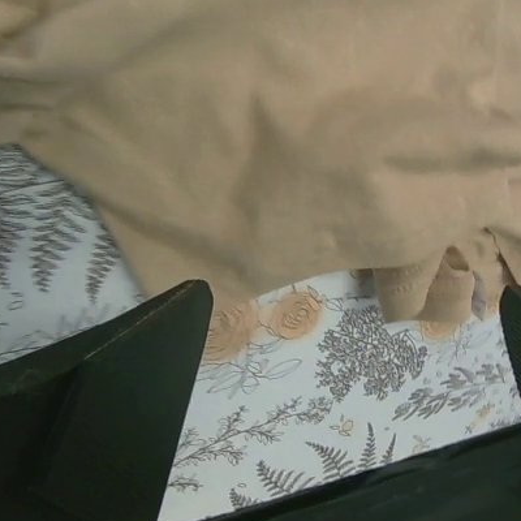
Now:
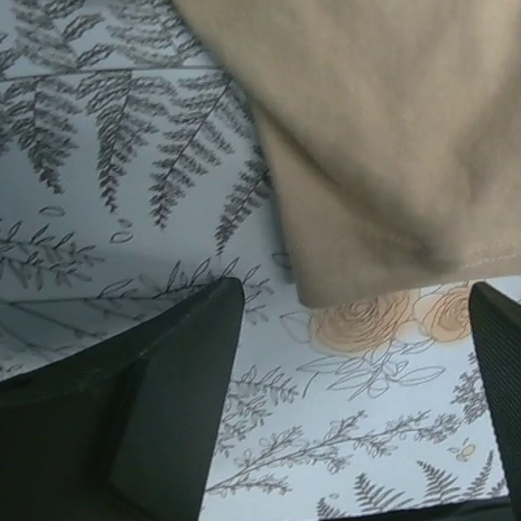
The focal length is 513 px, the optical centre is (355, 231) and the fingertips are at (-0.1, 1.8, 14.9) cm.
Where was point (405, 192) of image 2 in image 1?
[207, 233]
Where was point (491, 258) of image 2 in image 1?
[290, 265]
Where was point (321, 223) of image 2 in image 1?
[160, 267]
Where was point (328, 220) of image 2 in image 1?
[165, 264]
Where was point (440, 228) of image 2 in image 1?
[241, 252]
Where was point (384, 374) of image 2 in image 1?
[251, 372]
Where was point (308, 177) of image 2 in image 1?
[142, 238]
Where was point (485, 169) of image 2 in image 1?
[254, 208]
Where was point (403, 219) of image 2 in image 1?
[214, 252]
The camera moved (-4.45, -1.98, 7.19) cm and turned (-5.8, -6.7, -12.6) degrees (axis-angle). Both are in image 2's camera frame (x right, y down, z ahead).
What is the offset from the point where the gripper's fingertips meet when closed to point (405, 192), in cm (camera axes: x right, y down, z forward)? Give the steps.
In image 1: (207, 233)
Lens distortion: small
Without the rotation = (207, 233) rotated by (5.8, 6.7, 12.6) degrees = (278, 157)
Parallax in x = 278 - 405 = -127 px
Pixels from centre = 278 - 355 = -77 px
Depth = (focal length * move right - pixels from centre * move ahead) / parallax = (513 * (-4.45) - (-77) * 7.19) / (-127) = (-2282.85 - (-553.63)) / (-127) = -1729.22 / (-127) = 13.6 cm
Right of the camera = (x - centre x) * depth / focal length = (405 - 355) * 13.6 / 513 = 1.3 cm
Down from the camera = (y - centre y) * depth / focal length = (192 - 231) * 13.6 / 513 = -1.0 cm
Offset = (right, down, depth) - fingertips = (1.3, -1.0, 13.6) - (-0.1, 1.8, 14.9) = (1.4, -2.8, -1.3) cm
Between the fingers? no
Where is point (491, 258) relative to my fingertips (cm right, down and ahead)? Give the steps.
In image 1: (290, 265)
Lens distortion: small
Without the rotation = (290, 265) rotated by (5.8, 6.7, 12.6) degrees = (350, 205)
Parallax in x = 350 - 491 = -141 px
Pixels from centre = 350 - 355 = -5 px
Depth = (focal length * move right - pixels from centre * move ahead) / parallax = (513 * (-4.45) - (-5) * 7.19) / (-141) = (-2282.85 - (-35.95)) / (-141) = -2246.9 / (-141) = 15.9 cm
Right of the camera = (x - centre x) * depth / focal length = (491 - 355) * 15.9 / 513 = 4.2 cm
Down from the camera = (y - centre y) * depth / focal length = (258 - 231) * 15.9 / 513 = 0.8 cm
Offset = (right, down, depth) - fingertips = (4.2, 0.8, 15.9) - (-0.1, 1.8, 14.9) = (4.3, -1.0, 1.0) cm
Between the fingers? maybe
